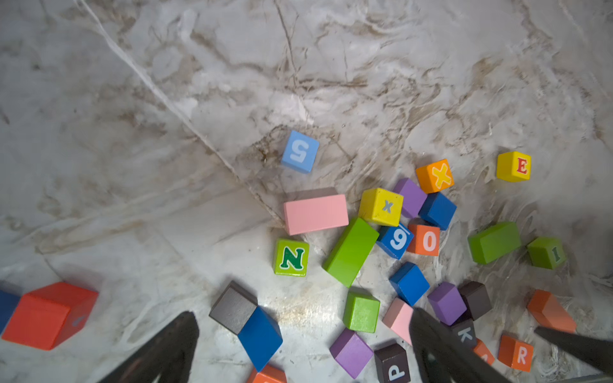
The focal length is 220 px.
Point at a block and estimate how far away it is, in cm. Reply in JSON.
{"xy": [343, 264], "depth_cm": 21.0}
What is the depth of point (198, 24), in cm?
20.8
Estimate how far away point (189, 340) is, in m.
0.088
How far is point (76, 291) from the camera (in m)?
0.170
